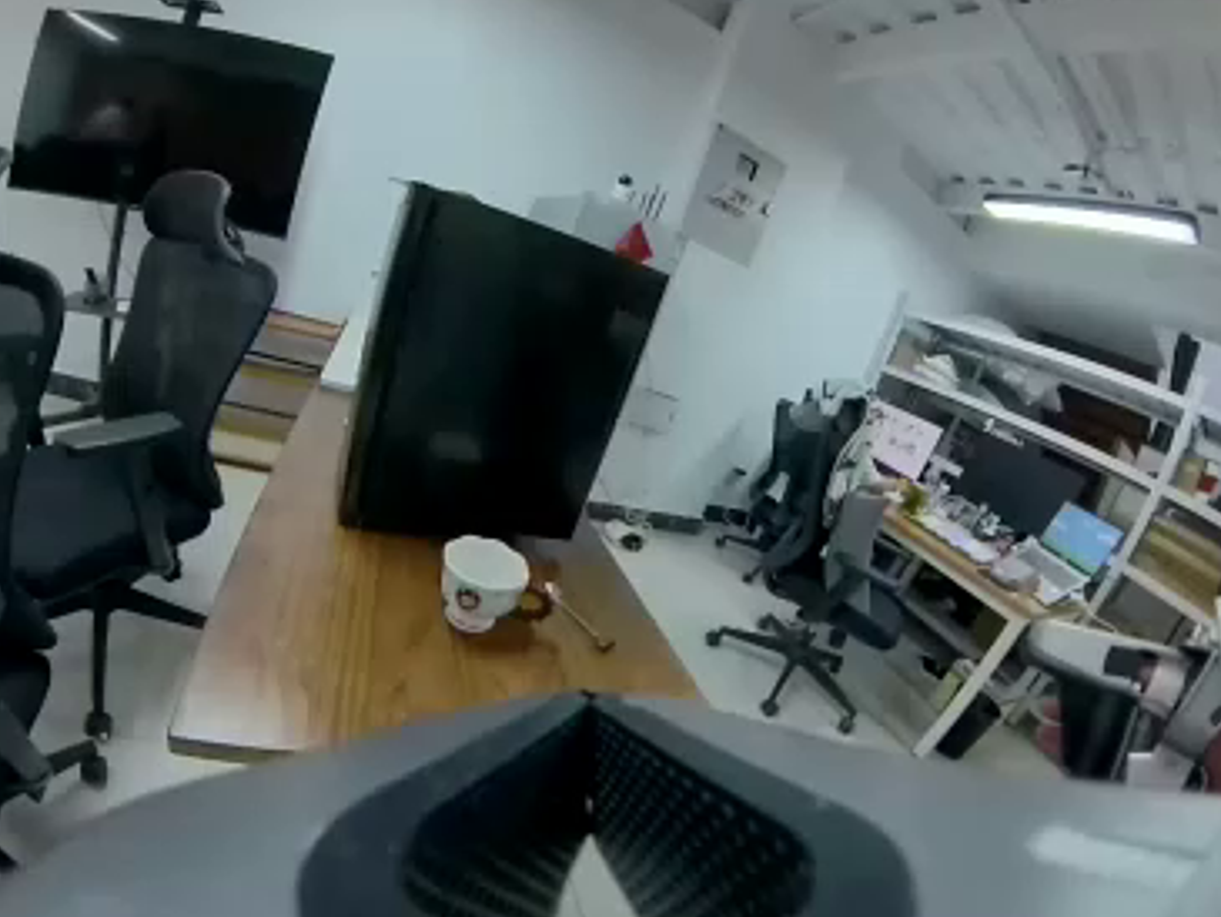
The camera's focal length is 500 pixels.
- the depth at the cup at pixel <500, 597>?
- 22.2in
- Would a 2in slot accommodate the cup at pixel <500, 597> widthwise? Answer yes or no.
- No
